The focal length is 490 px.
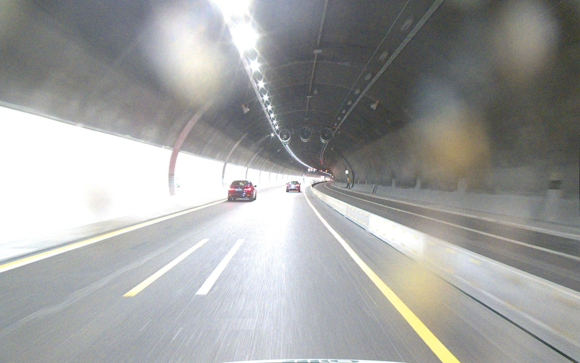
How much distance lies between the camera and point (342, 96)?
38.4 m

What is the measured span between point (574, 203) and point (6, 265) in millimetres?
17046

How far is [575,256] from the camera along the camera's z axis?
1044cm

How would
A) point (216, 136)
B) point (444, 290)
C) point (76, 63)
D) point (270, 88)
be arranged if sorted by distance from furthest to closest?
point (216, 136) > point (270, 88) > point (76, 63) > point (444, 290)

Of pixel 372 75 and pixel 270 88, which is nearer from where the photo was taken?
pixel 372 75

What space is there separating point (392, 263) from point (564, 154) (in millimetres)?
12019

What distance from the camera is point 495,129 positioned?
22689 mm

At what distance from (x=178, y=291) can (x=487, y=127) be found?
20208 millimetres

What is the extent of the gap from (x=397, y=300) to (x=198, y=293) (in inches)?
104

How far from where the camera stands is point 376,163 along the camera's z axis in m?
57.0

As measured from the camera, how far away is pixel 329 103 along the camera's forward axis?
4341 centimetres

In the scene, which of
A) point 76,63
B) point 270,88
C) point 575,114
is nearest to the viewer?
point 76,63

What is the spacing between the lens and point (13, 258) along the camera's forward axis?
902 centimetres

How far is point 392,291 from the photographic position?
6.80 meters

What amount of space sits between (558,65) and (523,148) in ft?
18.3

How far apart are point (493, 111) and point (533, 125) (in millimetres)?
2783

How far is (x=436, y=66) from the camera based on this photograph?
2268 cm

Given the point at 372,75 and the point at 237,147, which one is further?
the point at 237,147

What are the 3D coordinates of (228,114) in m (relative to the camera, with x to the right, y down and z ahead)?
(-4.65, -4.27, 34.33)

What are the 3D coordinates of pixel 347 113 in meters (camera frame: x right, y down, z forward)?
(4.88, -5.75, 45.45)

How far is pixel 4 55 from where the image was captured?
10.4m

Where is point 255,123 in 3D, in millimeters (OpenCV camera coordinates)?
(-3742, -4924, 45980)

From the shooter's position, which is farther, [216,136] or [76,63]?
[216,136]
